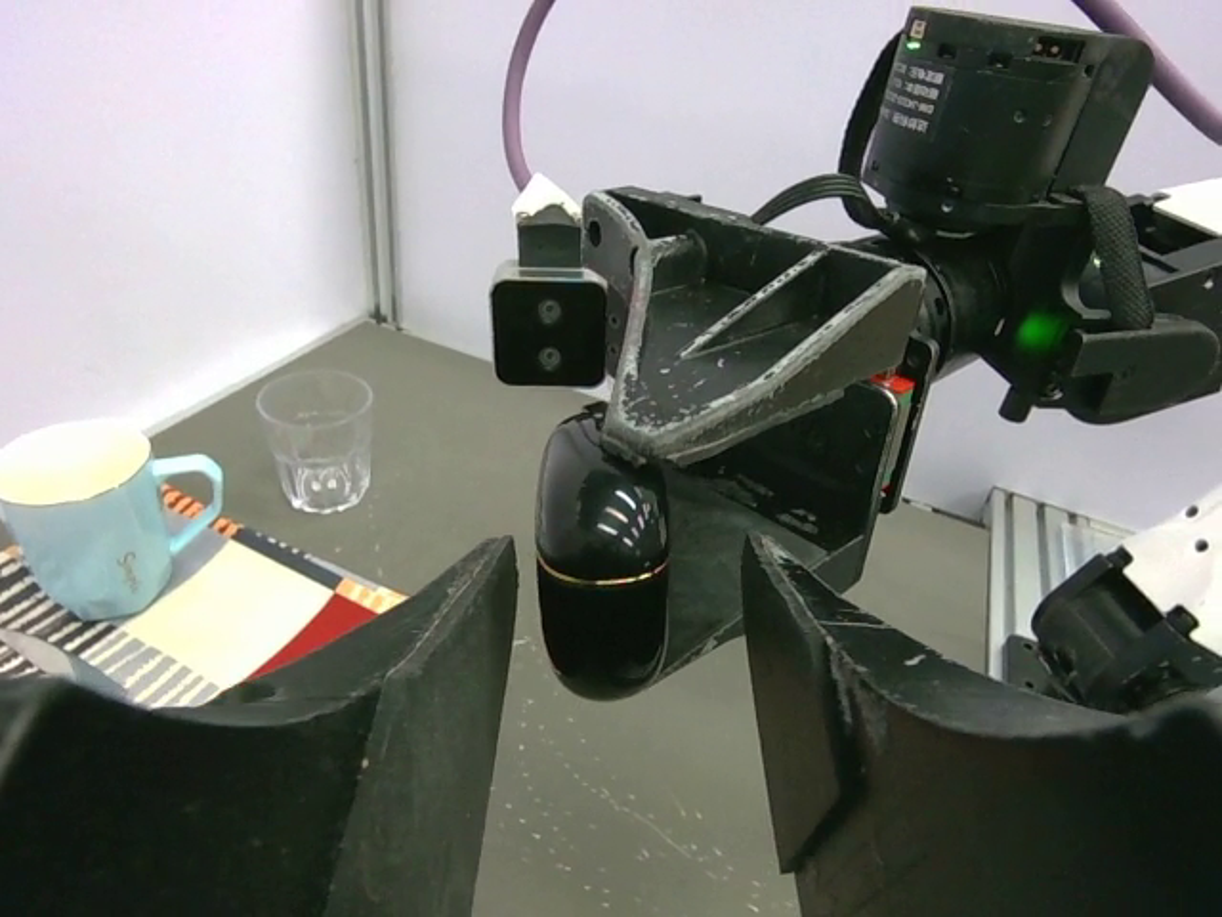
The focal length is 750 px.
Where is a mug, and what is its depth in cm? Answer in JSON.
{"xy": [83, 514], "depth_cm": 41.9}
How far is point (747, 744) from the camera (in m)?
0.47
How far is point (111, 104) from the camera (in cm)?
56.1
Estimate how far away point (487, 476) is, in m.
0.66
